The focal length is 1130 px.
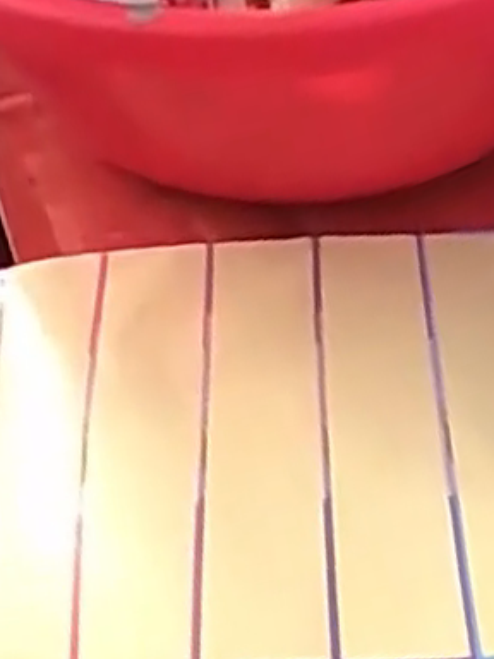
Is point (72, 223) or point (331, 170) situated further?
point (72, 223)

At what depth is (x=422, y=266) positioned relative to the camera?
0.423m

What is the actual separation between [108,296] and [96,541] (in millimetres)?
101

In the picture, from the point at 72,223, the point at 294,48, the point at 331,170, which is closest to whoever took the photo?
the point at 294,48

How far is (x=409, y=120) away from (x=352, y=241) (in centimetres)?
5.5

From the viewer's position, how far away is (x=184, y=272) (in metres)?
0.435

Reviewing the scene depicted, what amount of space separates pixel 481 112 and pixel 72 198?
0.538ft

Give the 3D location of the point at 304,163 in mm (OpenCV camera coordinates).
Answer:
(21, -61, 414)

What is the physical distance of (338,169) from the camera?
41.7 centimetres

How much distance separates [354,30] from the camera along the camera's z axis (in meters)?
0.321

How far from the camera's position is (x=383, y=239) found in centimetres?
42.4

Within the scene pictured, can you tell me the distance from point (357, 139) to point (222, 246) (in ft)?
0.221

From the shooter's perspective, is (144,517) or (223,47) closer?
(223,47)

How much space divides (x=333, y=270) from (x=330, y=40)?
12.5cm

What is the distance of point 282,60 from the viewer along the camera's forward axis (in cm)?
33.3

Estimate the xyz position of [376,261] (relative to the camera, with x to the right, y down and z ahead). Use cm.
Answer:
(5.0, -2.6, 43.0)

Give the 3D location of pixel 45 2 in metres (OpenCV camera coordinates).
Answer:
(-0.062, -0.102, 0.356)

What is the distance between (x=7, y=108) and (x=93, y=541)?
0.195 metres

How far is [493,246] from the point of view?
42.1cm

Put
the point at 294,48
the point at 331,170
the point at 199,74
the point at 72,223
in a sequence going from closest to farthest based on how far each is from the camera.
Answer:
1. the point at 294,48
2. the point at 199,74
3. the point at 331,170
4. the point at 72,223

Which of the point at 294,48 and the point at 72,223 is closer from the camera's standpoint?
the point at 294,48

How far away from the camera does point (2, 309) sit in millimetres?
426

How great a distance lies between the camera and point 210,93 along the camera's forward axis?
37.5 cm
